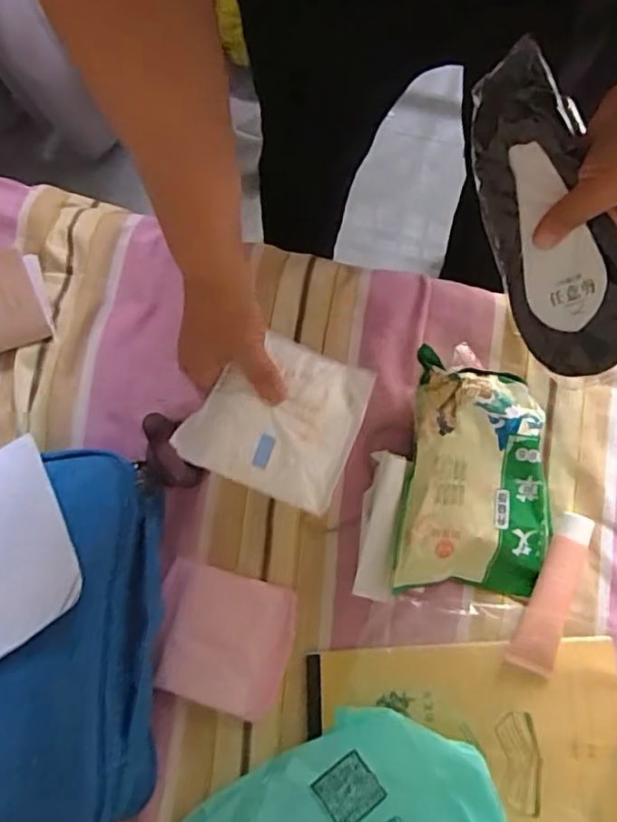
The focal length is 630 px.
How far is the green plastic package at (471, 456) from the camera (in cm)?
53.4
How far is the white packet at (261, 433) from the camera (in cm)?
49.8
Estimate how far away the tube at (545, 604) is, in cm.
53.3
